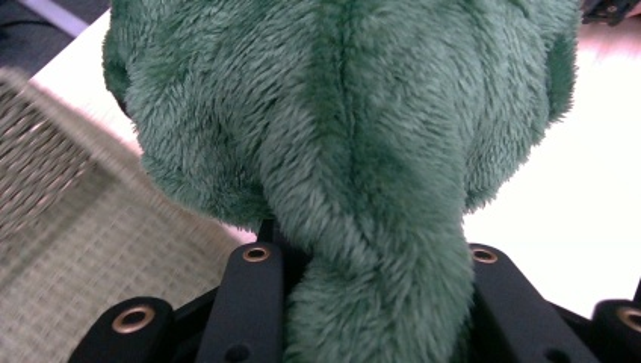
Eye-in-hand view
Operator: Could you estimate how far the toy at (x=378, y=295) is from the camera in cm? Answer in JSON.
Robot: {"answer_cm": 6.3}
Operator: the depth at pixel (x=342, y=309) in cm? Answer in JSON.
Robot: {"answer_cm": 6.3}
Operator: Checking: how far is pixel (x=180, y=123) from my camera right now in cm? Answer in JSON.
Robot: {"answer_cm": 8.5}
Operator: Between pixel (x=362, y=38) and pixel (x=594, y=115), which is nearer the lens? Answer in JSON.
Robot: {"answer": "pixel (x=362, y=38)"}
